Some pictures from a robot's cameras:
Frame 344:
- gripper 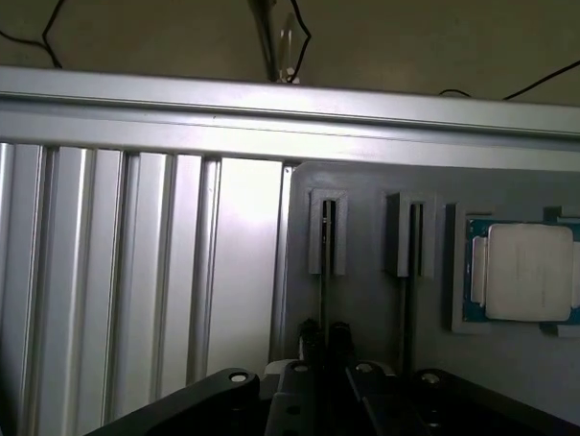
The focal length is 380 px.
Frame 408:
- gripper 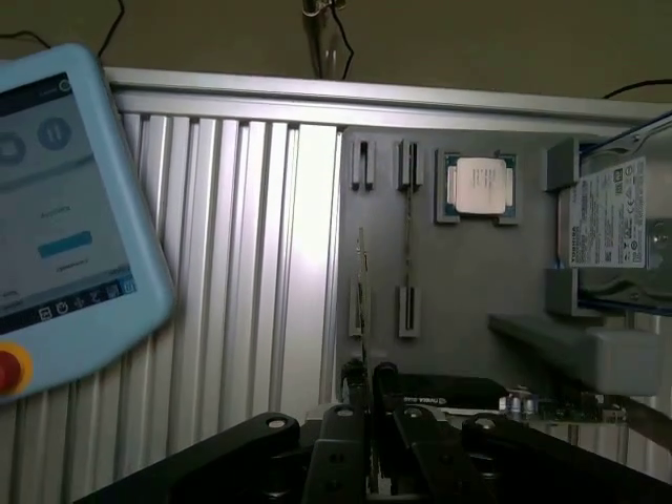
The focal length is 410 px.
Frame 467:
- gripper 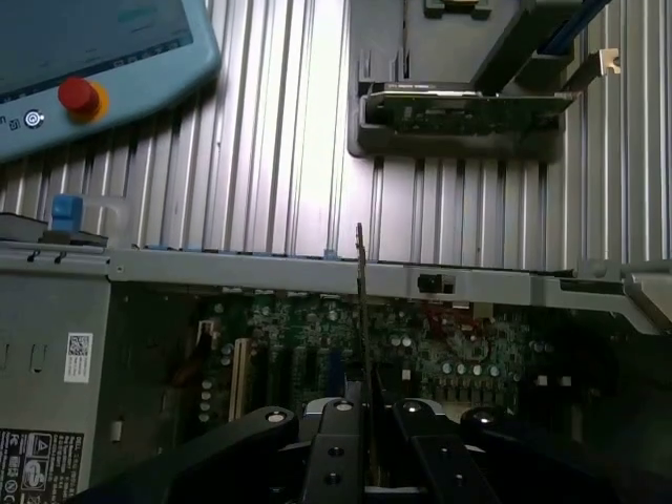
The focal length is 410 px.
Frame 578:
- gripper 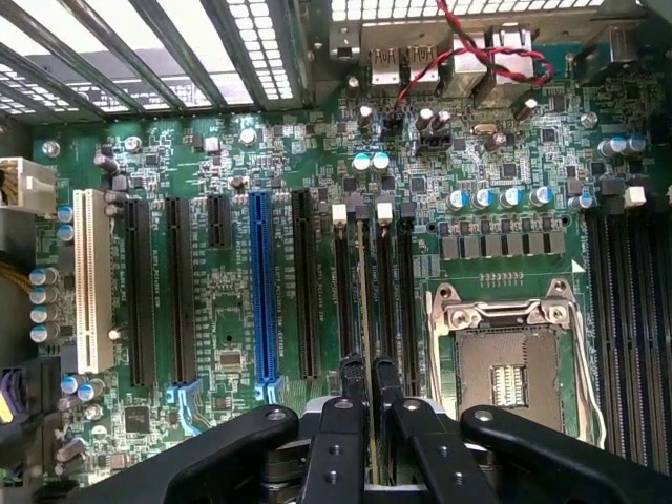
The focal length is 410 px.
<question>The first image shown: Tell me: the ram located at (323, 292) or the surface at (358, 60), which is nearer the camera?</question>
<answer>The ram located at (323, 292).</answer>
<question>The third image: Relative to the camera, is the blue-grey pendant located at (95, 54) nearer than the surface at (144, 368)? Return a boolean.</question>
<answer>False</answer>
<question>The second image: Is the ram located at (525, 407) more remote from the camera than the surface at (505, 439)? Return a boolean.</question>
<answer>True</answer>
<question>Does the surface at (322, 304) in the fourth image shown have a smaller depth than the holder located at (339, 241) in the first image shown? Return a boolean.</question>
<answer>False</answer>
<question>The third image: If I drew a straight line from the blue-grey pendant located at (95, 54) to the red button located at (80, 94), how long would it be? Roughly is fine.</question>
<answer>Approx. 52 mm.</answer>
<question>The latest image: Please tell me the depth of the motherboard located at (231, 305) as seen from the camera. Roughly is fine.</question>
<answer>Approx. 203 mm.</answer>
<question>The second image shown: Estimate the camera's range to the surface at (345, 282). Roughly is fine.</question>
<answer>Approx. 320 mm.</answer>
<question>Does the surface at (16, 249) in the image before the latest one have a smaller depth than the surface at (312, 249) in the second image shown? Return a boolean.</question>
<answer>True</answer>
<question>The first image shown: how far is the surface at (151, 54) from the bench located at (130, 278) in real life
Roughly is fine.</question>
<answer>Approx. 1029 mm.</answer>
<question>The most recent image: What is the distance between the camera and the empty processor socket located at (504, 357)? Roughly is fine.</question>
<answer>Approx. 198 mm.</answer>
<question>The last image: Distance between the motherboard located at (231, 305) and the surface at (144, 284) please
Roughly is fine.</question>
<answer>Approx. 43 mm.</answer>
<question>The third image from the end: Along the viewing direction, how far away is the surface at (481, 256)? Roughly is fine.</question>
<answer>Approx. 320 mm.</answer>
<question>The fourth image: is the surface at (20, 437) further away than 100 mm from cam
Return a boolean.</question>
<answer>True</answer>
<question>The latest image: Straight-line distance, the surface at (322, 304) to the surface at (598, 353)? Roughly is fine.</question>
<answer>Approx. 136 mm.</answer>
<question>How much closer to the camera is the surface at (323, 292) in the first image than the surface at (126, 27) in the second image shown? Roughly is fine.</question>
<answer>1016 mm.</answer>
